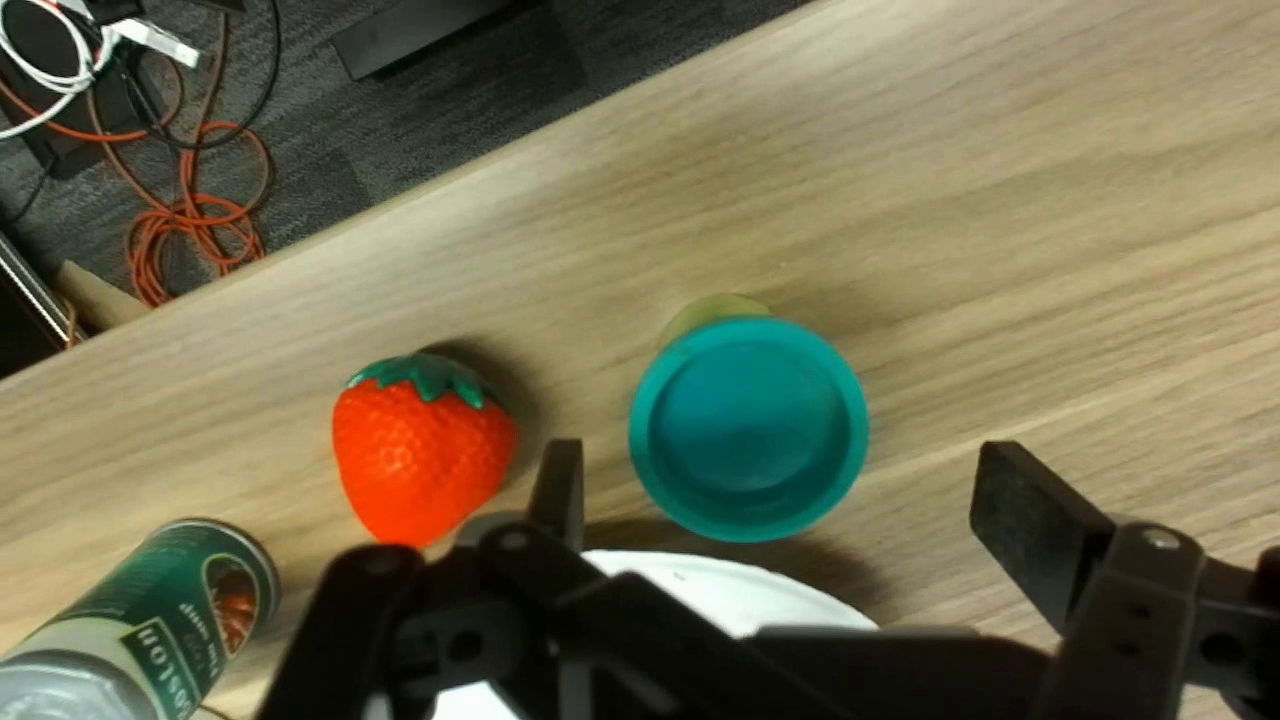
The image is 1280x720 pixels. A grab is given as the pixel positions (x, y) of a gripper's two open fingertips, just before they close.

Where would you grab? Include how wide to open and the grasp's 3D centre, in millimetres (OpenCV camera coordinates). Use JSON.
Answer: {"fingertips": [[595, 428], [877, 345]], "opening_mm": 73, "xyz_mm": [22, 6, 184]}

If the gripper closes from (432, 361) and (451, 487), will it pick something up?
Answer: No

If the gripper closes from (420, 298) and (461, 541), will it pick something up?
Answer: Yes

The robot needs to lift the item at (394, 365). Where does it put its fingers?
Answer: [[327, 349], [535, 489]]

